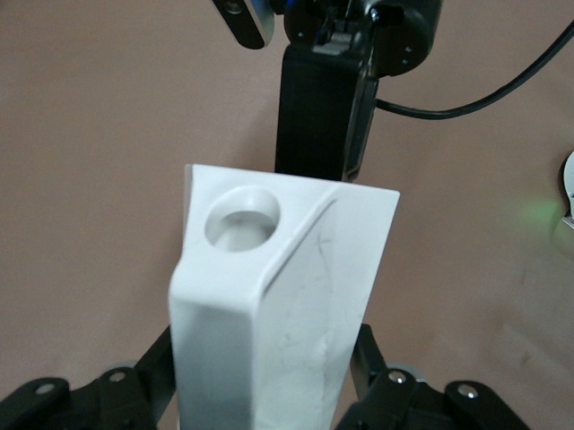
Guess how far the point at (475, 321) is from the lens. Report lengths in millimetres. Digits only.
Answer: 612
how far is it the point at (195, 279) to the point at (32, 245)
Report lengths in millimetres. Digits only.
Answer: 498
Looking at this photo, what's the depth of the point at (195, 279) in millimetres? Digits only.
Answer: 96
